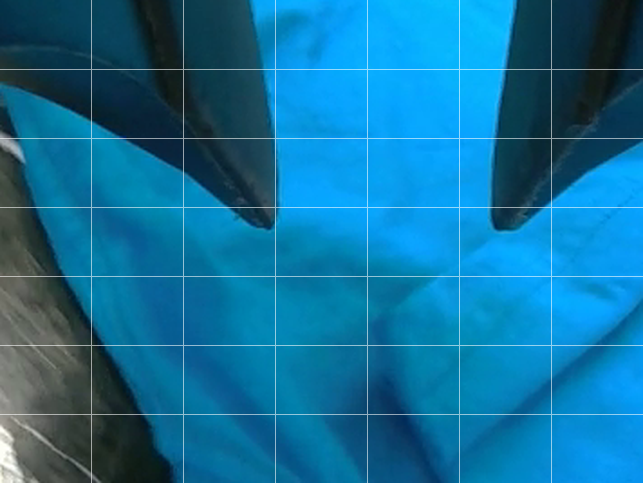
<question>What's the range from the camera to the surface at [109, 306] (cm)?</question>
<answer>15.9 cm</answer>
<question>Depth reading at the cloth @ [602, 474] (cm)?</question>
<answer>16.0 cm</answer>
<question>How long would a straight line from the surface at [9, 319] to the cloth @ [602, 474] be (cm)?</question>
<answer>13.8 cm</answer>
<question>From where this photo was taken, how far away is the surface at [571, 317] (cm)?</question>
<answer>17.7 cm</answer>
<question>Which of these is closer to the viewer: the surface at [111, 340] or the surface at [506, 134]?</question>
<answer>the surface at [506, 134]</answer>
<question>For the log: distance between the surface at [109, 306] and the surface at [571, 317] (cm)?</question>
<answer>11.2 cm</answer>
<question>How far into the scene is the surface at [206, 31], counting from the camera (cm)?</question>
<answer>9.2 cm</answer>
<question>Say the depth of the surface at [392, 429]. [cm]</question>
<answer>15.7 cm</answer>
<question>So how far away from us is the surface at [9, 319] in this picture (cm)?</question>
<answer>15.2 cm</answer>
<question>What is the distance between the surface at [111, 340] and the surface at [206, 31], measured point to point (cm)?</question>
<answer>8.4 cm</answer>
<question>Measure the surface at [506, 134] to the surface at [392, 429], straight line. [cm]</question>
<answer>7.0 cm</answer>
